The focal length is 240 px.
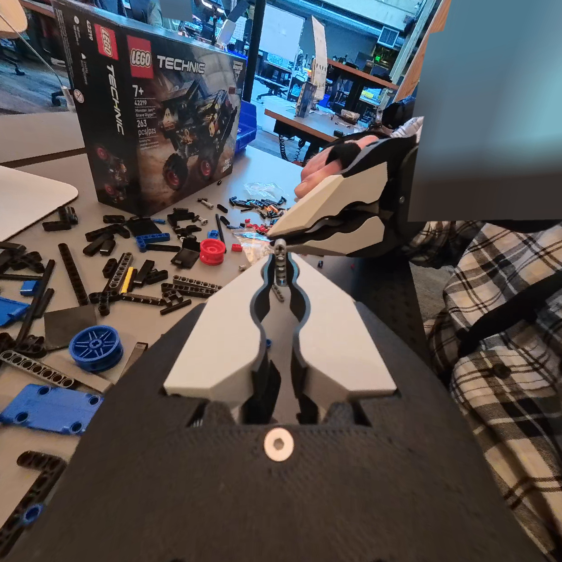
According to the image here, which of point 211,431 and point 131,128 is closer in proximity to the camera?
point 211,431

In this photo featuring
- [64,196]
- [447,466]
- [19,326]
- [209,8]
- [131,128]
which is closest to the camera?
[447,466]

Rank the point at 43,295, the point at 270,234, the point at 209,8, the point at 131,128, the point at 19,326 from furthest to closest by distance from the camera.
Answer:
1. the point at 209,8
2. the point at 131,128
3. the point at 43,295
4. the point at 19,326
5. the point at 270,234

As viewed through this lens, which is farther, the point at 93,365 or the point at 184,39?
the point at 184,39

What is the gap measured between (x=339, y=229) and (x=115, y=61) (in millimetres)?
263

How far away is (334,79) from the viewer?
8.077 ft

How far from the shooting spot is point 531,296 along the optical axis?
20.4cm

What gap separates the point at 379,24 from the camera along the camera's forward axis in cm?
478.9

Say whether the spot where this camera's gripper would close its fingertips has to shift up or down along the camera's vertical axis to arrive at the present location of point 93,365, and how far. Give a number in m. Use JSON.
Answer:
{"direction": "down", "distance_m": 0.079}

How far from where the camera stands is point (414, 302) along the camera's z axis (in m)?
0.33

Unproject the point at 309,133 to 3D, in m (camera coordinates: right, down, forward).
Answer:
(0.193, -1.003, 1.608)

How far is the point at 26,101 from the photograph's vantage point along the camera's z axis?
2162mm

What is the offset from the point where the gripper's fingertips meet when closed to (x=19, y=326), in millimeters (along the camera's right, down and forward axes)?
(-209, 52, 37)

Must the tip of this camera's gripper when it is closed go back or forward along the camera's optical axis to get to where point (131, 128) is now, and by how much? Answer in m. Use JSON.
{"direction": "forward", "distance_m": 0.104}

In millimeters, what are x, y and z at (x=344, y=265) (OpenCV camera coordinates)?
(104, -26, 384)

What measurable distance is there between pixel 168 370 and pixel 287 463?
4.2 centimetres

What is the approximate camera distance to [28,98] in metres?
2.22

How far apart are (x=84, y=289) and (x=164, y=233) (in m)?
0.11

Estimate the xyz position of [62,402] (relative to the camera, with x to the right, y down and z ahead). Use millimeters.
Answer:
(-145, 81, 157)

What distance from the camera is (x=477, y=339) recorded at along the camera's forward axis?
225mm

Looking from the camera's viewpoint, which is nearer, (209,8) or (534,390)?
(534,390)

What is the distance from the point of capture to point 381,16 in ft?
15.44

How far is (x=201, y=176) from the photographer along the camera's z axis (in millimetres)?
412

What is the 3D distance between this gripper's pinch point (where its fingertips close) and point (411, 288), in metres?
0.28

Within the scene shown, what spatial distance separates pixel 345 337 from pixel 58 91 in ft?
12.63

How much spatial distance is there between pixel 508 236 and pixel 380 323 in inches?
11.13

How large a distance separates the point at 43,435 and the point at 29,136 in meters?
0.50
